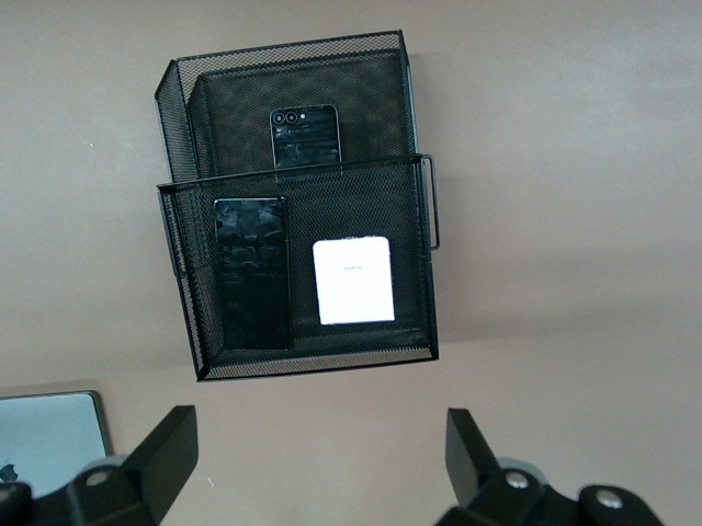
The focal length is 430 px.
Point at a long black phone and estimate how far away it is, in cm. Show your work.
Position in the image: (253, 273)
Edge pixels: (249, 198), (256, 348)
Size in pixels = sqrt((256 - 249)^2 + (348 - 198)^2) = 150 px
Physical size: about 15.5 cm
Depth = focal length * physical size / size in pixels = 430 * 15.5 / 150 = 44.4 cm
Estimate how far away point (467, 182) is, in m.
0.533
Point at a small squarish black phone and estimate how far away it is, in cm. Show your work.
Position in the image: (305, 136)
Edge pixels: (272, 139), (338, 132)
Size in pixels = sqrt((338 - 272)^2 + (139 - 132)^2) = 66 px
Physical size: about 7.0 cm
Depth = focal length * physical size / size in pixels = 430 * 7.0 / 66 = 45.6 cm
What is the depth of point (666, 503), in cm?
61.3
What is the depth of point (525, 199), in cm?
53.5
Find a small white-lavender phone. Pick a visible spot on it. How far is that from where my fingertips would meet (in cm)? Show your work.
Where the fingertips would meet: pixel (325, 419), depth: about 16.4 cm
Small white-lavender phone: pixel (353, 281), depth: about 41.3 cm
Forward = object depth - fingertip depth = 41.3 - 16.4 = 24.9 cm
Right of the fingertips: about 1.1 cm
Down from the fingertips: about -4.4 cm
Straight-line distance = sqrt(forward^2 + right^2 + down^2) = sqrt(24.9^2 + 1.1^2 + (-4.4)^2) = 25.3 cm
